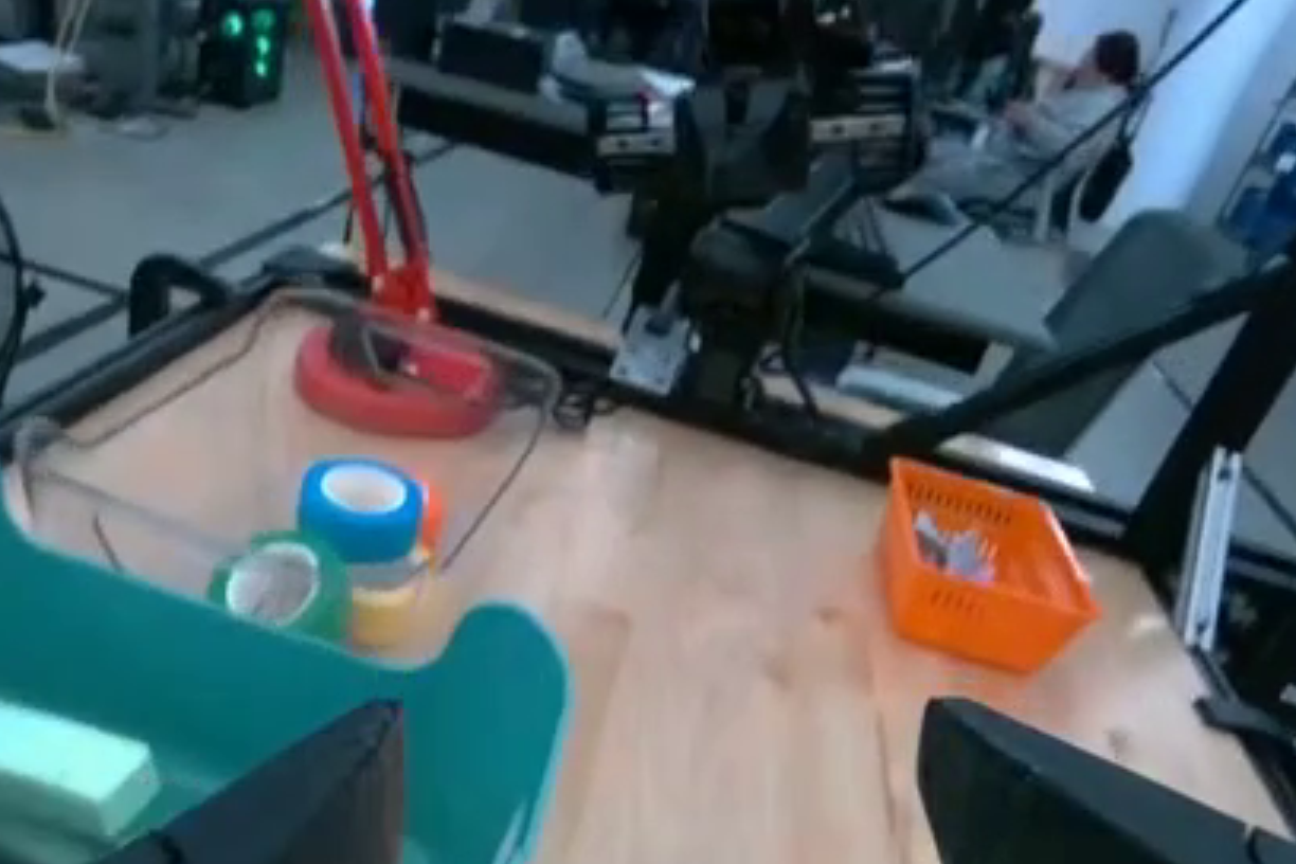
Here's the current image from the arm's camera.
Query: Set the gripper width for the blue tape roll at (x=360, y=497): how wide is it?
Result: About 6 cm.
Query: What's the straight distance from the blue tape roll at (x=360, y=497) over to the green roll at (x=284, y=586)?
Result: Estimated: 8 cm.
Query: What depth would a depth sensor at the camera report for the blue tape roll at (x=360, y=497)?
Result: Close to 51 cm.
